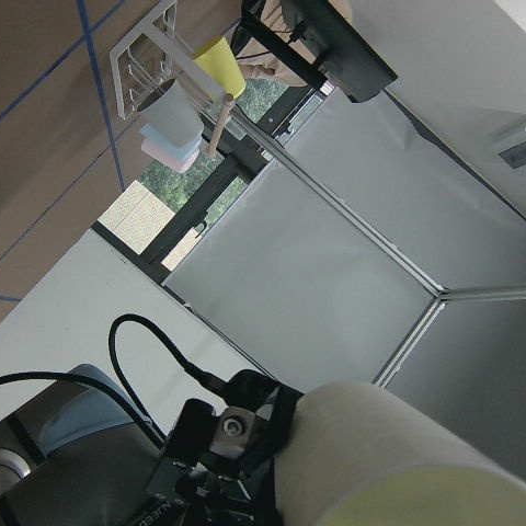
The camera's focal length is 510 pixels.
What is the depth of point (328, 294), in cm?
284.0
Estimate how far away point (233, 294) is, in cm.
274.5
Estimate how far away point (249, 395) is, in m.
0.354
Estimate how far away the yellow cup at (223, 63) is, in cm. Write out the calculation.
Actual span: about 8.6 cm
Edge pixels: (205, 45), (245, 85)
Span in pixels = sqrt((245 - 205)^2 + (85 - 45)^2) = 57 px
Distance = focal length * actual span / span in pixels = 510 * 8.6 / 57 = 76.9 cm
